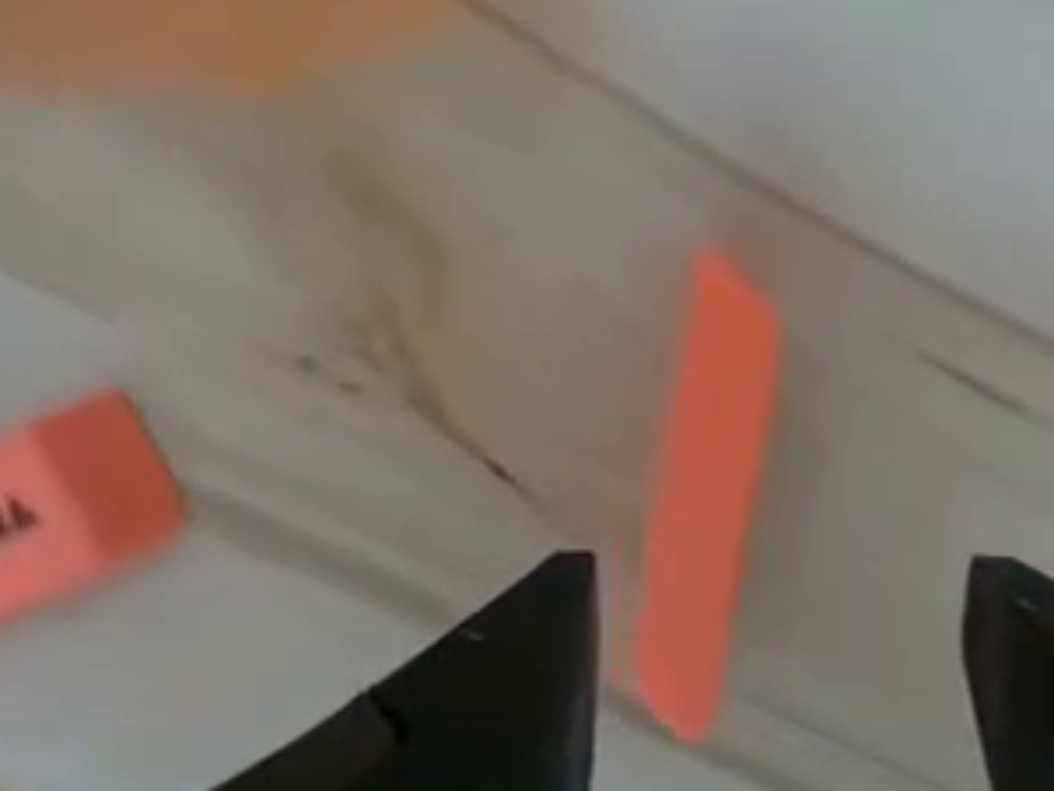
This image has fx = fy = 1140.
At its longest, the orange stick located at (726, 372) measures roughly 6.1 centimeters.
The orange stick located at (726, 372) measures 1.3 centimeters across.
The range from the camera to the printed eraser located at (1, 526) is 14.3 centimeters.
